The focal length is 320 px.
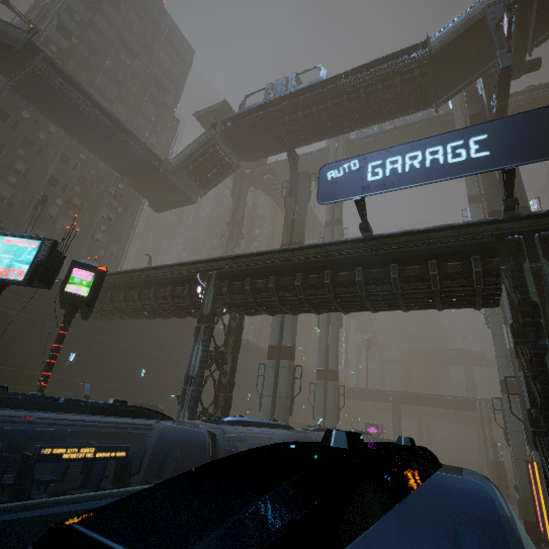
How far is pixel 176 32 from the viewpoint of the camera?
51.9 m

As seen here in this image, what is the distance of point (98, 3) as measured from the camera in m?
37.5

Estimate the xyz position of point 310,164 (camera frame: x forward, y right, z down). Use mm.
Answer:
(49958, 5675, -17312)

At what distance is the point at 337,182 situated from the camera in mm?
12607

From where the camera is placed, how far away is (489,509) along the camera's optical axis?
5.63 metres

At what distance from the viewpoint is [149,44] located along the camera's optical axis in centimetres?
4586

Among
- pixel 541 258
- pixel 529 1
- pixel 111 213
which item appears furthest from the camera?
pixel 111 213

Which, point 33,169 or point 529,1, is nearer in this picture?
point 529,1

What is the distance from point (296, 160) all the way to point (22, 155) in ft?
88.7

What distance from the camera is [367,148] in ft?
150

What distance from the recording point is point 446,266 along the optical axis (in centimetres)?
1183

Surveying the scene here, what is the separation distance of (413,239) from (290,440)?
1134 centimetres

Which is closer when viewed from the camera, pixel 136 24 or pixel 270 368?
pixel 270 368

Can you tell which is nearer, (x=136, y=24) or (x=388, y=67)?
(x=388, y=67)

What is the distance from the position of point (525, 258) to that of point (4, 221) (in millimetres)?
38293

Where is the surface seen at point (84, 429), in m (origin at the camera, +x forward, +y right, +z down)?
(23.35, -13.60, 11.01)

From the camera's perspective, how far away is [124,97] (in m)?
41.8

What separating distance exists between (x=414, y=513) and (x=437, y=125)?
4609 centimetres

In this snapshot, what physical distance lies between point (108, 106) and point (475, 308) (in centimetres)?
4354

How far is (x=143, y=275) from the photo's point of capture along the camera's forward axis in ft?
65.4

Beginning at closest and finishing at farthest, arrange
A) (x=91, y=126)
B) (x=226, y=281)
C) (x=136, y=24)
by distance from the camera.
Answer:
(x=226, y=281)
(x=91, y=126)
(x=136, y=24)

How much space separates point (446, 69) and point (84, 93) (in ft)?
93.0

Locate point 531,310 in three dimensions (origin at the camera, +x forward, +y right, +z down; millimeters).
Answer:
(10495, 8090, 1121)
